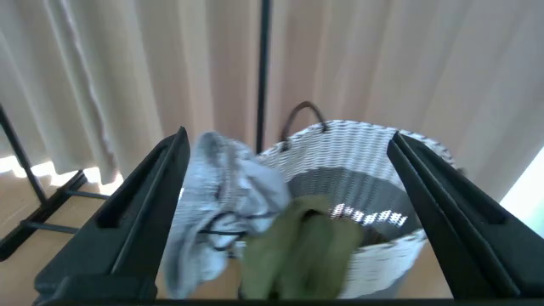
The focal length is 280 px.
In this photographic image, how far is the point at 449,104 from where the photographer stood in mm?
778

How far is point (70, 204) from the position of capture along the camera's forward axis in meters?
1.006

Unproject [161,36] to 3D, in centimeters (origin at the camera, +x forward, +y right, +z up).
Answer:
(77.9, -31.8, 33.3)

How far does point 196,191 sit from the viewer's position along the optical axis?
1.272 feet

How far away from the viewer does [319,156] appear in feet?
2.429

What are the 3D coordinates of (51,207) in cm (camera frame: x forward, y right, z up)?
(96.2, -78.3, -18.8)

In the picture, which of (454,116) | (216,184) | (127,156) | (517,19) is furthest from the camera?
(127,156)

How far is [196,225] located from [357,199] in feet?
1.833

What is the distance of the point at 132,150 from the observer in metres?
1.014

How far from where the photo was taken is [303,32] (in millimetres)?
719

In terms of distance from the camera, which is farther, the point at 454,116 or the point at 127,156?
the point at 127,156

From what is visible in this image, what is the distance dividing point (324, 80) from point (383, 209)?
40.5 cm

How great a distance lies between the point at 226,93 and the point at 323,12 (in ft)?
1.152

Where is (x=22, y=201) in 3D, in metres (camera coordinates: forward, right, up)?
(1.005, -0.927, -0.172)

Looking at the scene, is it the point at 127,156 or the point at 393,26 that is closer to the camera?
the point at 393,26

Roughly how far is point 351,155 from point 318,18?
1.195 ft

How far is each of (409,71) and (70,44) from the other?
3.145ft

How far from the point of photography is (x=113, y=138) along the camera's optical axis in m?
0.965

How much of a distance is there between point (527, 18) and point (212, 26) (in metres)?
0.747

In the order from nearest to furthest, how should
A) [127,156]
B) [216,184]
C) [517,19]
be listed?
1. [216,184]
2. [517,19]
3. [127,156]

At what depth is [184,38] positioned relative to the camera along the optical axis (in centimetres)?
81.3

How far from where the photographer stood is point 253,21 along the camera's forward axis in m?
0.745

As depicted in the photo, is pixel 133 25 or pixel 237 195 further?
pixel 133 25
